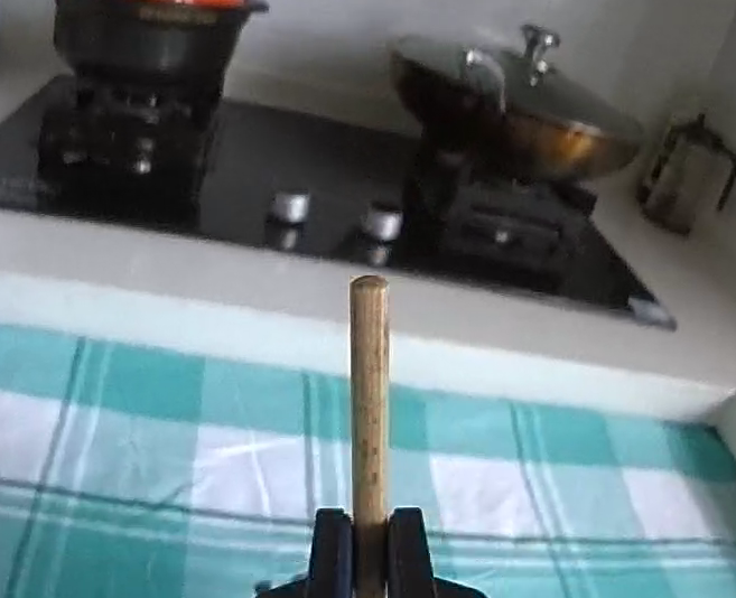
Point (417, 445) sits 51 centimetres from the camera.
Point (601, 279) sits 74 centimetres from the camera.
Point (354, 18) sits 96 centimetres from the camera.
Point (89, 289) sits 48 centimetres from the camera.
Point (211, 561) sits 38 centimetres from the camera.
